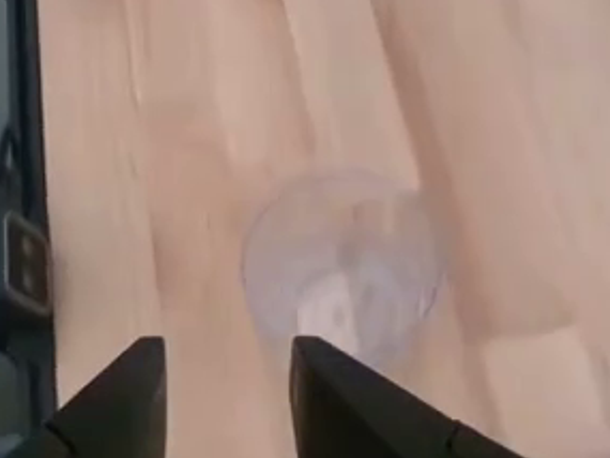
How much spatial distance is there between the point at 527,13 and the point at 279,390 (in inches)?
9.39

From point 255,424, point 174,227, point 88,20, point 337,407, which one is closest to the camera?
point 337,407

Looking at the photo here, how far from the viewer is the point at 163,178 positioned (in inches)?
14.74

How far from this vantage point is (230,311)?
342 mm

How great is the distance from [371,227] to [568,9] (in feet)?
0.52

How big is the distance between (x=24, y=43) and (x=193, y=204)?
0.17 meters

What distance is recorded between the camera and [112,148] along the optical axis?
0.38 meters

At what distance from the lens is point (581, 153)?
36.4 centimetres

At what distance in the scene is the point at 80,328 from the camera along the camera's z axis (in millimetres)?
344

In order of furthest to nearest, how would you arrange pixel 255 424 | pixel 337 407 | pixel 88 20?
pixel 88 20 → pixel 255 424 → pixel 337 407

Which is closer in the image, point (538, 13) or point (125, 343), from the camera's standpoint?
point (125, 343)

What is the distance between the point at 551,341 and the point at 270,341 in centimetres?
12.4

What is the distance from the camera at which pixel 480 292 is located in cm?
34.0

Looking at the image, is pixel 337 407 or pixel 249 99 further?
pixel 249 99

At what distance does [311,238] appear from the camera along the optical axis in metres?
0.35

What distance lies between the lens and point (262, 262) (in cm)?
35.1

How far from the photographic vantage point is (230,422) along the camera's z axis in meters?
0.32

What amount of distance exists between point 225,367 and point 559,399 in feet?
0.48

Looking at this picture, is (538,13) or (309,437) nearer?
(309,437)

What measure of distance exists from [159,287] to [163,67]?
0.14m

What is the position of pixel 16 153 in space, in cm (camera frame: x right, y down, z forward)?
(-16.9, -4.5, 38.5)

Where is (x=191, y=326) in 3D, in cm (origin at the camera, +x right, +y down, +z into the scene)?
(-5.7, 4.8, 34.1)

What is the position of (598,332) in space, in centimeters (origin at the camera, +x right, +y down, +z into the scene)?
(12.5, 4.6, 33.0)
